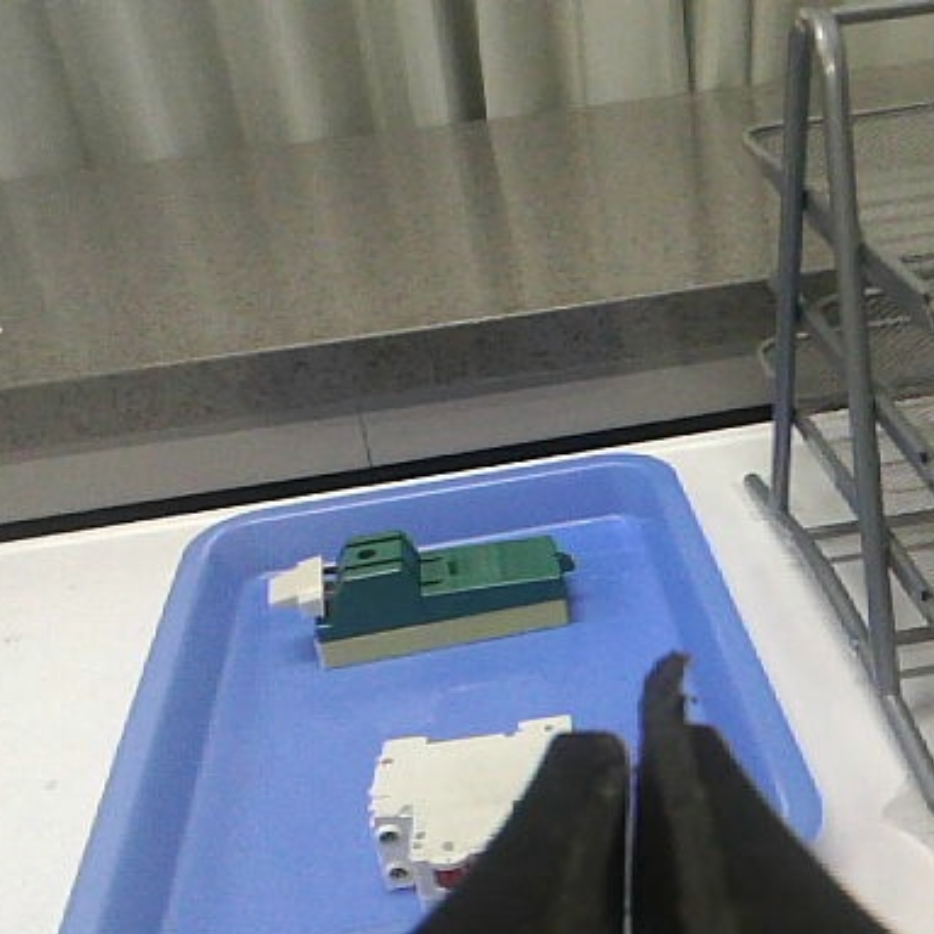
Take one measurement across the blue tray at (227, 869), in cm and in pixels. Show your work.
True size: about 26.7 cm
Opposite edges: (103, 799), (736, 614)
Size in pixels = sqrt((736 - 103)^2 + (799 - 614)^2) = 659 px
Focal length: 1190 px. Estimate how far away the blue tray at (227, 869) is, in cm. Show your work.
Distance from the camera = focal length * true size / size in pixels = 1190 * 26.7 / 659 = 48.2 cm
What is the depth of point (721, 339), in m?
0.731
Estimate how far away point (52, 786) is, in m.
0.520
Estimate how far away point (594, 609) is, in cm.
59.3
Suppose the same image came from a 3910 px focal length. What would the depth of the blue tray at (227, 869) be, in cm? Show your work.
Distance from the camera = focal length * true size / size in pixels = 3910 * 26.7 / 659 = 158.4 cm
